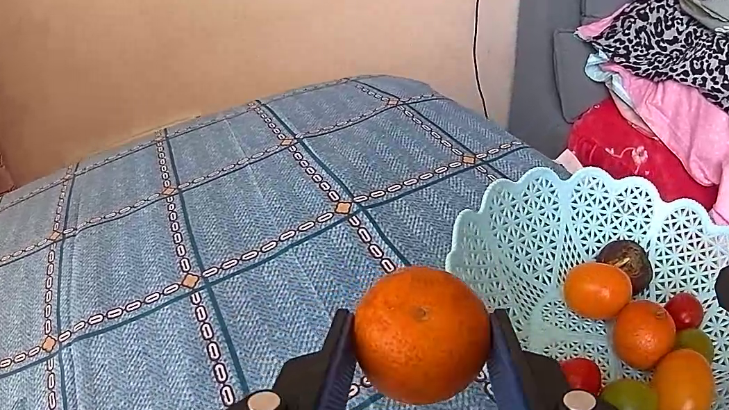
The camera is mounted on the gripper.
Is the horizontal gap from the blue patterned cloth seen at (154, 279) to the right edge bigger than half the image width?
Yes.
If you stood where the camera is, facing the same way, which way, left or right, would you turn your head to look straight at the red tomato seen at (582, 372)?
Right.
If a laser pointer's dot moved from the red tomato seen at (582, 372) to the orange seen at (421, 325) on a screen displaying this picture, would it travel left or right?
Left.
